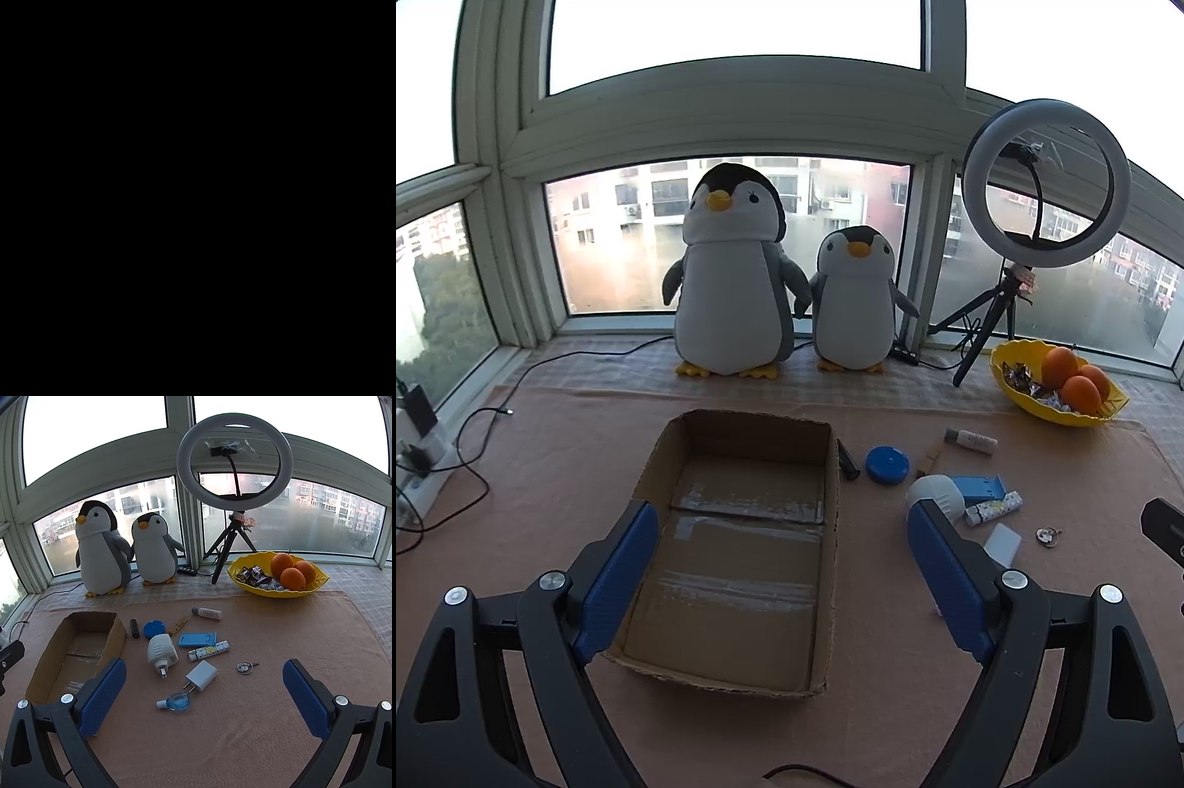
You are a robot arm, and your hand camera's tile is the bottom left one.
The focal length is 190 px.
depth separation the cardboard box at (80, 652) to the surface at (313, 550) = 262 millimeters.
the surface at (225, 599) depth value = 484 millimeters.
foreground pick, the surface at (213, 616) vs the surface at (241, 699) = The surface at (241, 699).
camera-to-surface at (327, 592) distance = 469 millimeters.
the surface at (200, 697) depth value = 283 millimeters.
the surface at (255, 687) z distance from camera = 285 millimeters.
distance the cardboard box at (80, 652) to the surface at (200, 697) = 302 millimeters.
